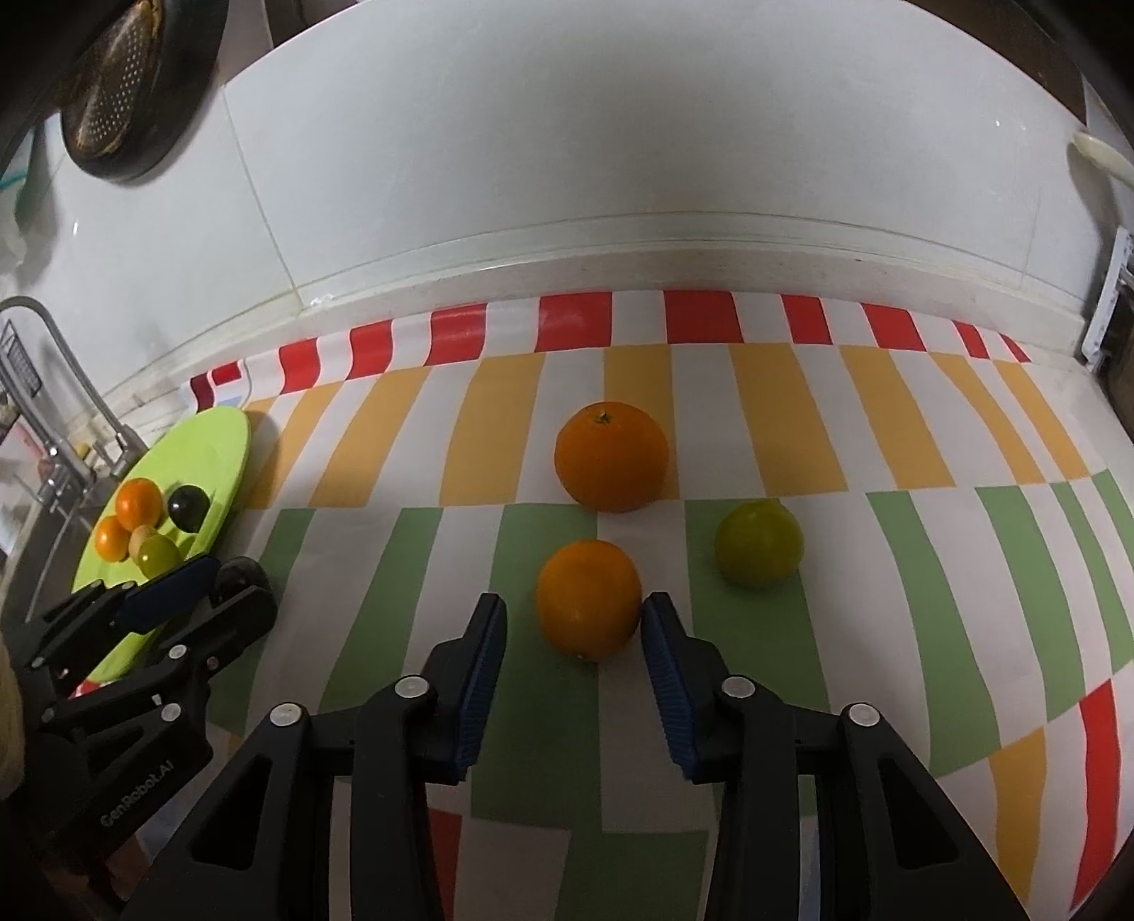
**Question:** checking depth order, the green fruit @ (758, 545) or the orange fruit @ (612, 452) nearer the camera?
A: the orange fruit
B: the green fruit
**Answer:** B

**Question:** Would a 0.8 inches slot accommodate the orange fruit @ (612, 452) widthwise?
A: Yes
B: No
**Answer:** B

